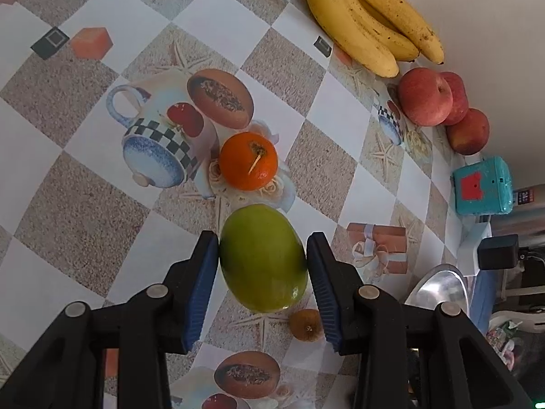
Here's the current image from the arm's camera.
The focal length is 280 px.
Input: Camera distance of the orange?
A: 162 mm B: 307 mm
Output: A
Input: how wide the orange is?
A: 57 mm B: 35 mm
Output: B
Input: Give me the range from the camera to the brown kiwi.
A: 242 mm B: 164 mm
Output: B
Input: Roughly how far is the orange at (248, 158) from the brown kiwi at (306, 328) in the actual scene?
A: 57 mm B: 120 mm C: 28 mm
Output: B
